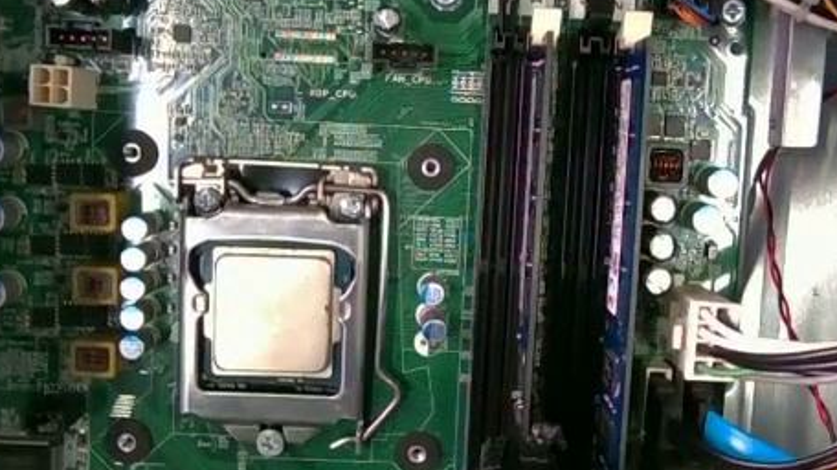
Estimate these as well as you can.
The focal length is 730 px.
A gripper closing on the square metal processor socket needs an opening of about 0.030 m.
